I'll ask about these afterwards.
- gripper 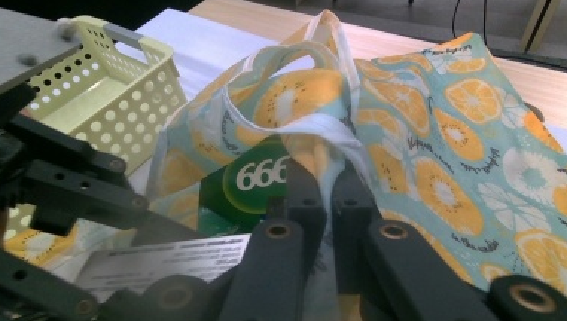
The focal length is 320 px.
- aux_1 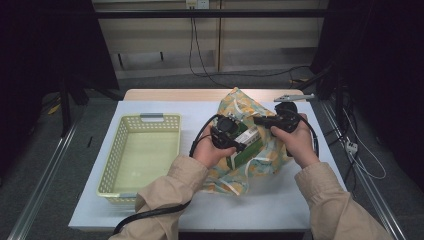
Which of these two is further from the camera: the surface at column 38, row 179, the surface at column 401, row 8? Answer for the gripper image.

The surface at column 401, row 8

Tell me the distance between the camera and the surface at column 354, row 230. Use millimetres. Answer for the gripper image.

78 mm

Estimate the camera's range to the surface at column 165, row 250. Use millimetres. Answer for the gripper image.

146 mm

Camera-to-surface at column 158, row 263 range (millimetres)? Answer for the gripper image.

143 mm

